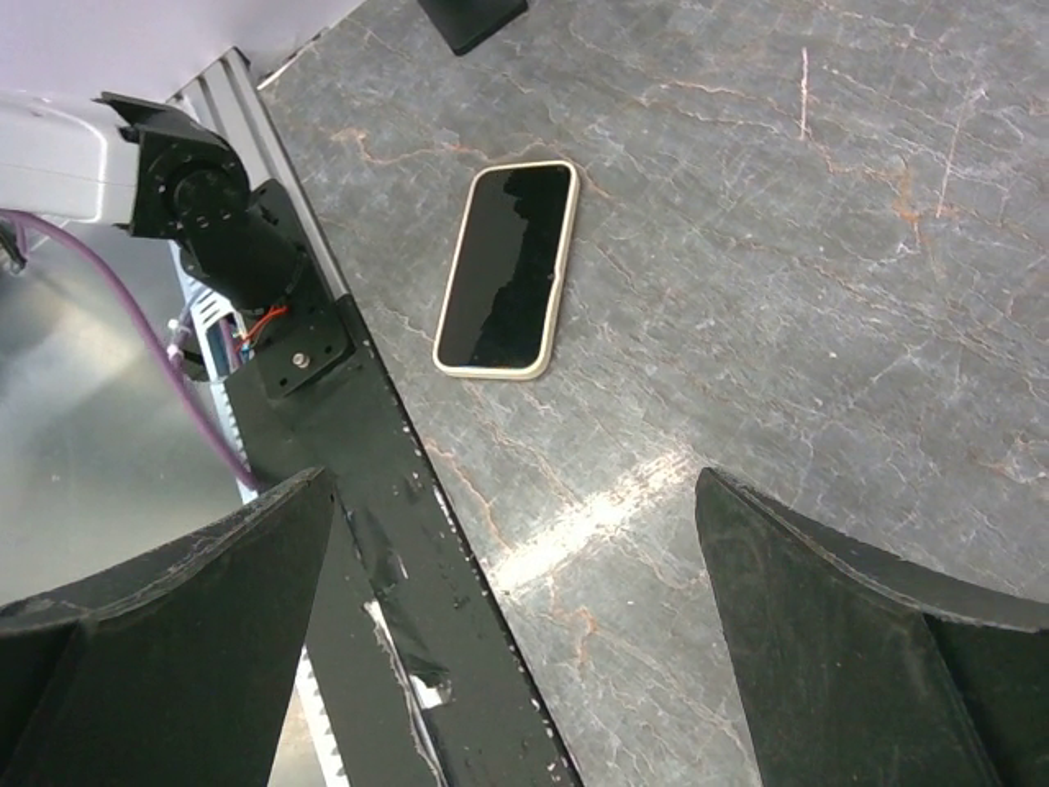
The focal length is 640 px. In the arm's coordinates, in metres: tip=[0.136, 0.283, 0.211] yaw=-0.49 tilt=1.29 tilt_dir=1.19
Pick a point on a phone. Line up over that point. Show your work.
Phone: at (497, 323)
Where the gripper would land: (659, 583)
Offset right in the picture ≈ -0.083 m
Offset up in the picture ≈ 0.156 m
Picture right, in the arm's axes = (cos(yaw), sin(yaw)) = (cos(-0.49), sin(-0.49)) = (0.882, -0.471)
Picture up, in the arm's axes = (-sin(yaw), cos(yaw)) = (0.471, 0.882)
Move = offset right · picture right + offset up · picture up = -0.083 · (0.882, -0.471) + 0.156 · (0.471, 0.882) = (0.000, 0.177) m
Target = tip + move = (0.136, 0.283) + (0.000, 0.177) = (0.136, 0.460) m
Distance to move = √(0.000² + 0.177²) = 0.177 m
Lined up before the move (within 0.02 m)? 0.177 ≥ 0.02, so no
